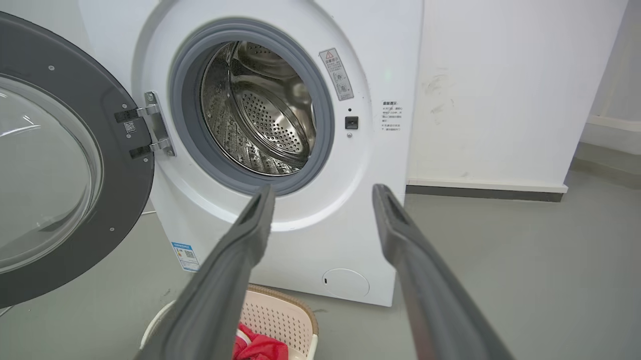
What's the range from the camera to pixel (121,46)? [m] The camera is 0.443 metres from pixel (121,46).
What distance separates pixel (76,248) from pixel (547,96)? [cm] Around 136.1 centimetres, point to point.
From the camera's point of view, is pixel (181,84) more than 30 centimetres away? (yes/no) yes
